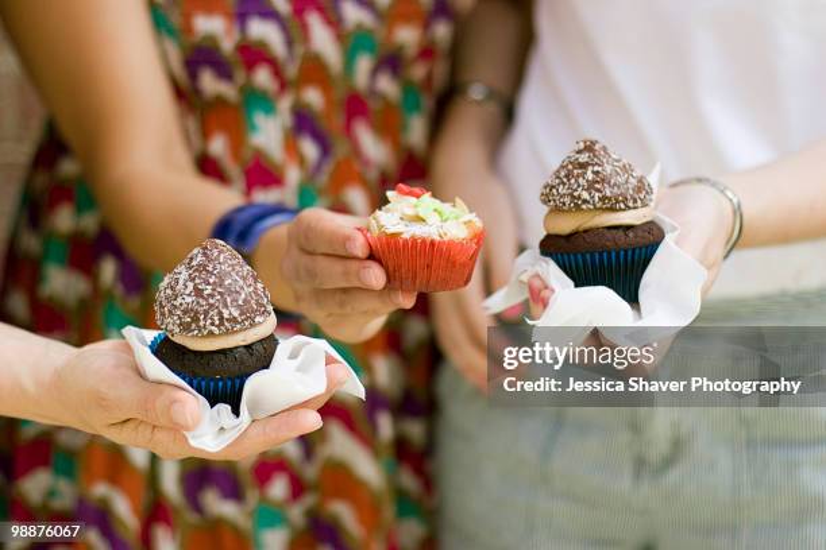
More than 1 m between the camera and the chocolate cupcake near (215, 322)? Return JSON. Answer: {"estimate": false}
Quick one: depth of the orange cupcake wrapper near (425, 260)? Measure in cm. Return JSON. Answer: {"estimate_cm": 95.7}
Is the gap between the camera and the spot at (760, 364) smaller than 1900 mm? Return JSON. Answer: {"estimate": true}
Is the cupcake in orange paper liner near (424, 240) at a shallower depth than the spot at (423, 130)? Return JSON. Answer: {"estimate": true}
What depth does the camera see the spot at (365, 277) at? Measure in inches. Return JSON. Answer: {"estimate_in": 37.4}
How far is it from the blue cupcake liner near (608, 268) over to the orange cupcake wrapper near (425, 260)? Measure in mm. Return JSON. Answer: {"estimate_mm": 112}
